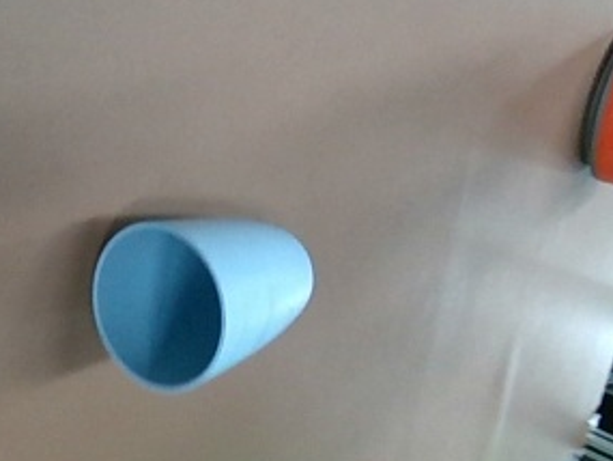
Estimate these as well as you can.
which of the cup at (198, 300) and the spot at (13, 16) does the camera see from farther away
The cup at (198, 300), by depth.
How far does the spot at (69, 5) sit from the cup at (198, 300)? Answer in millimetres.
Best guess: 163 mm.
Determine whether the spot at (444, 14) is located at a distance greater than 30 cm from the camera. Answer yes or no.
yes
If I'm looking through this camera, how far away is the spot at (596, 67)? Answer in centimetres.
Around 91.4 cm.
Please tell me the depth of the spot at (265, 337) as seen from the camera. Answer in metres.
Depth: 0.401 m.
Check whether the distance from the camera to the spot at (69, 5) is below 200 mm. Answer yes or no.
no
